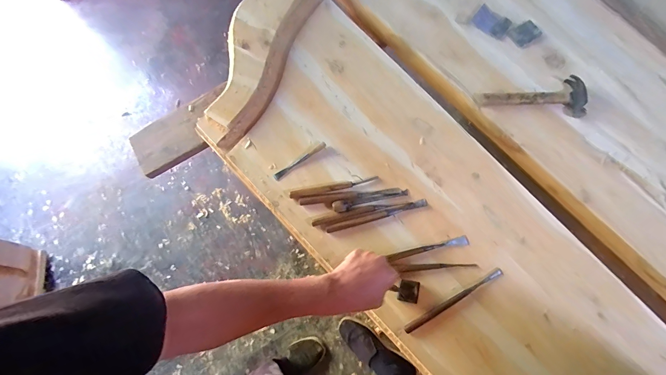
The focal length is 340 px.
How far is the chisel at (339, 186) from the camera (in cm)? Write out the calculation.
Opposite edges: (289, 194), (378, 178)
True span ≈ 22.8 cm
Span in pixels = sqrt((378 - 289)^2 + (194 - 178)^2) = 90 px
Depth = focal length * true span / span in pixels = 340 * 22.8 / 90 = 86.1 cm
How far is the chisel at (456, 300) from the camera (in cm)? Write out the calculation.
Opposite edges: (404, 331), (501, 270)
True span ≈ 25.6 cm
Span in pixels = sqrt((501 - 404)^2 + (331 - 270)^2) = 115 px
Depth = focal length * true span / span in pixels = 340 * 25.6 / 115 = 75.7 cm
